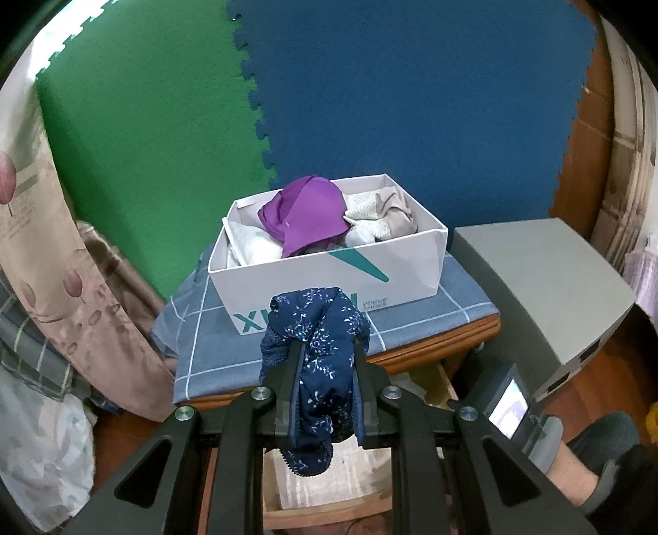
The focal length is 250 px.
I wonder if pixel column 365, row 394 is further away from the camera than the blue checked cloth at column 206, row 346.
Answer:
No.
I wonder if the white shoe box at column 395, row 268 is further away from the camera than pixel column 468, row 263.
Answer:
No.
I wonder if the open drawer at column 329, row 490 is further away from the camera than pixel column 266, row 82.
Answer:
No.
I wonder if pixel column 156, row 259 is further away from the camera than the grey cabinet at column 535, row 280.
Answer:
Yes.
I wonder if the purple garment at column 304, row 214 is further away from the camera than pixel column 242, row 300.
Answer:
Yes.
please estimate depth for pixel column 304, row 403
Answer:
0.089 m.
